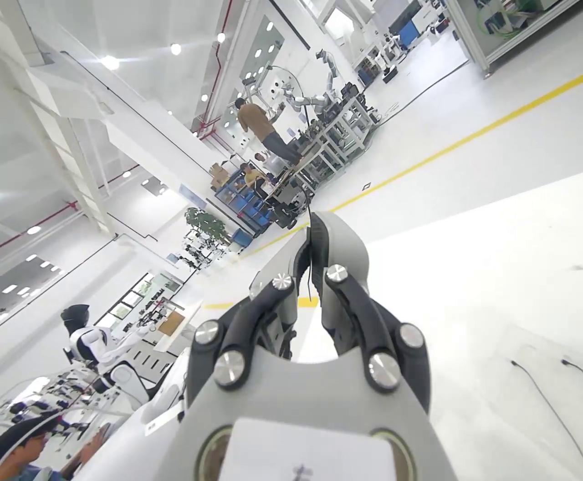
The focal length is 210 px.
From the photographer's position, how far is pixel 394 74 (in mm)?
5074

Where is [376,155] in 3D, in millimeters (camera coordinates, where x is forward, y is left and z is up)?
(3178, -1064, 1097)

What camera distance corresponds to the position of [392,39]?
4.85 meters

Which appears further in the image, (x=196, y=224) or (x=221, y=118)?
(x=221, y=118)

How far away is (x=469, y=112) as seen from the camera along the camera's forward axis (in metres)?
2.06

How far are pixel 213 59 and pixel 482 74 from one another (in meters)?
6.12

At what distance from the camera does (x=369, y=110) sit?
13.973 ft

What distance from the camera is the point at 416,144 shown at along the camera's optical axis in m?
2.42

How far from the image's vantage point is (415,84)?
4.03m

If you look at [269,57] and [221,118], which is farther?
[221,118]

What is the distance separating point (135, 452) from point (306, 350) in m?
0.38

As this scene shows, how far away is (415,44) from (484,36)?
12.168ft

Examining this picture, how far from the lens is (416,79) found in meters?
4.10

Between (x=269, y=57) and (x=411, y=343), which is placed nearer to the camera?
(x=411, y=343)

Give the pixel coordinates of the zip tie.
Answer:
[309,275]

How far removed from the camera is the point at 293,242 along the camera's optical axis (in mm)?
111

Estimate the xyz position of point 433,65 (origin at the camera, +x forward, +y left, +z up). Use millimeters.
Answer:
(3932, -2414, 3089)

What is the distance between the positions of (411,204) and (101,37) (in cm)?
586.9
